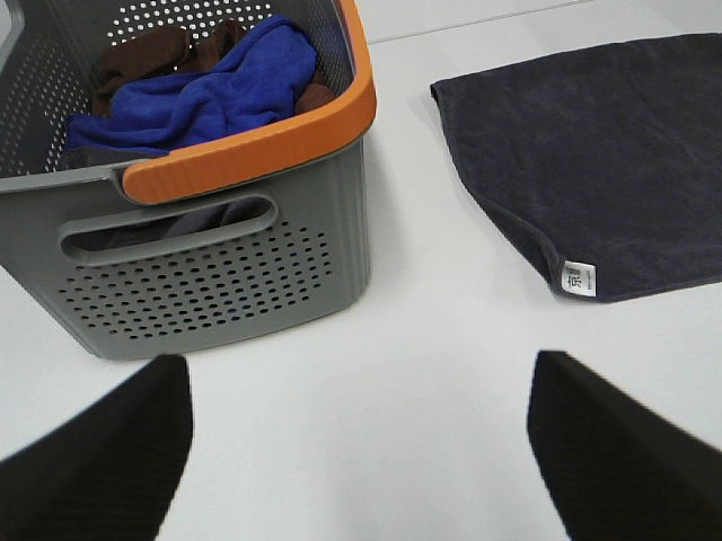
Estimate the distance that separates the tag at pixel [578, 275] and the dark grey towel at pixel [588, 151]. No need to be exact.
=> It's about 17 cm.
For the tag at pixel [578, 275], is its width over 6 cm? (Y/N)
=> N
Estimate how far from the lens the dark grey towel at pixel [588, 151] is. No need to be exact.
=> About 54 cm.
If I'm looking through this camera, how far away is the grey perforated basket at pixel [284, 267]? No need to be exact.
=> Depth: 37 cm.
